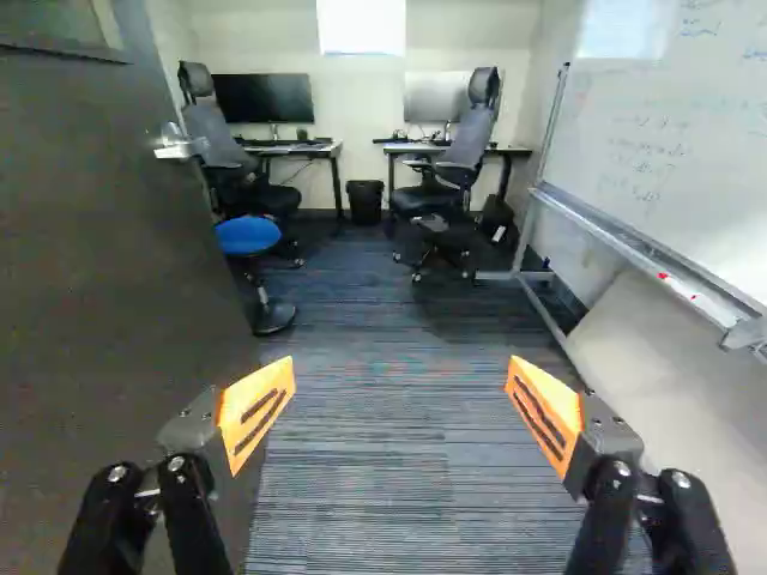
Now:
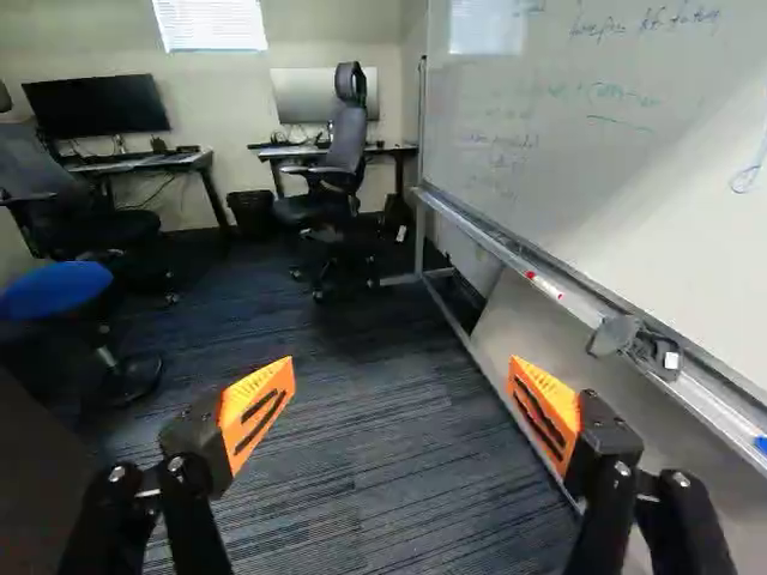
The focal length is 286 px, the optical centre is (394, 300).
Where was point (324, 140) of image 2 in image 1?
[440, 138]
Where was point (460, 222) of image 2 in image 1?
[583, 222]
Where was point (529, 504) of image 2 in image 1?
hidden
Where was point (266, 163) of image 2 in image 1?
[386, 156]
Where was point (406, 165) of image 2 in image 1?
[515, 167]
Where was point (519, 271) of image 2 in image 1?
[650, 271]
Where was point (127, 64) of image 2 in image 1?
[290, 64]
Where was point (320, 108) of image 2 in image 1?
[441, 108]
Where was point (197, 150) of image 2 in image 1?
[331, 141]
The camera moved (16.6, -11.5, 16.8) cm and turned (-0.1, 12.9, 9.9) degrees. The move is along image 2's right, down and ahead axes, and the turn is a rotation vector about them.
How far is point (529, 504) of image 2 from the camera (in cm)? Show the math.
Same point in image 1: hidden, so can't triangulate
Depth ≈ 91.2 cm
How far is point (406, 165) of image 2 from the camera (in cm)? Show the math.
Same point in image 1: (515, 167)
Lens distortion: small
Corrected for the turn = (515, 167) rotated by (0.1, -12.9, -9.9) degrees = (422, 162)
Shift in x = 422 − 406 = 16 px
Pixels from centre = 422 − 394 = 28 px
Depth = (focal length × move right − pixels from centre × move ahead) ÷ shift = (286 × 16.6 − 28 × 16.8) ÷ 16 = (4747.6 − 470.4) ÷ 16 = 4277.2 ÷ 16 = 267.3 cm
